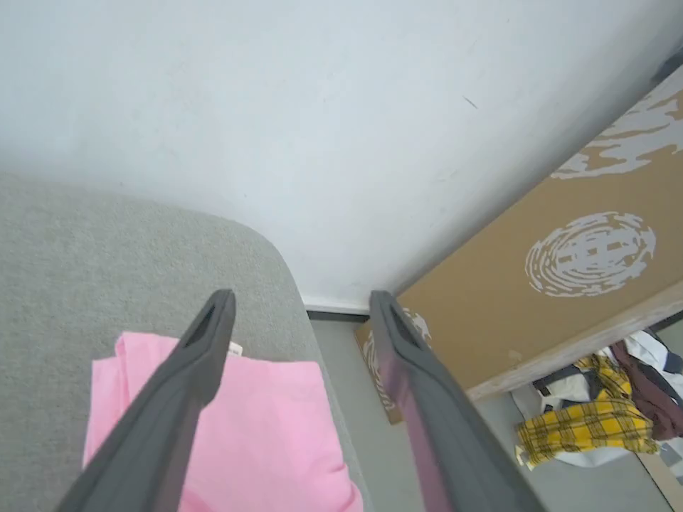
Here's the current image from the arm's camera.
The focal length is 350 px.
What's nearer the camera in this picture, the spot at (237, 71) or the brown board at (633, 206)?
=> spot at (237, 71)
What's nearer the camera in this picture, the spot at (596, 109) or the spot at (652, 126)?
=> spot at (652, 126)
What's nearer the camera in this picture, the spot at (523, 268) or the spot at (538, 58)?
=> spot at (538, 58)
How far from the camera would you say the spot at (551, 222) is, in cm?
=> 58.9
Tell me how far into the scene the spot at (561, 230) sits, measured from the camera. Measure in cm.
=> 57.5
